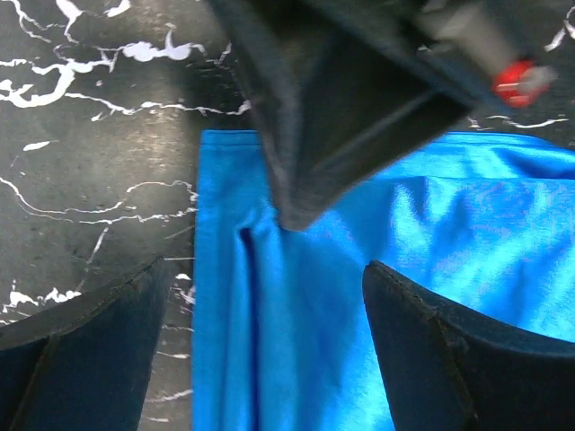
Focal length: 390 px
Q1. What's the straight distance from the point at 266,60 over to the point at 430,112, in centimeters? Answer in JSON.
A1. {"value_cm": 6.5}

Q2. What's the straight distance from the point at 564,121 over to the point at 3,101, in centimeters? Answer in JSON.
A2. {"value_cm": 29.3}

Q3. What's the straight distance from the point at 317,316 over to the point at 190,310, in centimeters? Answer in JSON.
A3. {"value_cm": 6.4}

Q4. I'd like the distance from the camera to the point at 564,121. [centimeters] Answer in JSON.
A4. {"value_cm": 23.4}

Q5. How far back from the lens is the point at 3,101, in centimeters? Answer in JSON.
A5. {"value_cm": 15.6}

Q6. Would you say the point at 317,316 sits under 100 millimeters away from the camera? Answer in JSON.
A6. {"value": false}

